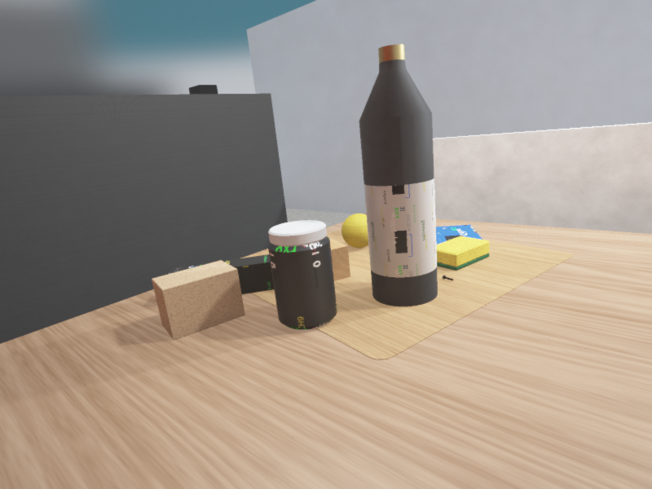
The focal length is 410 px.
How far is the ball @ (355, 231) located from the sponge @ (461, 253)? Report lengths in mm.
around 206 millimeters

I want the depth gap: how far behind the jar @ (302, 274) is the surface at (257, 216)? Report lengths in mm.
around 790 millimeters

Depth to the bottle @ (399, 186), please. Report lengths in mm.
around 479 millimeters

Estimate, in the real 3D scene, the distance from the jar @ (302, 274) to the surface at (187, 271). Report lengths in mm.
around 174 millimeters

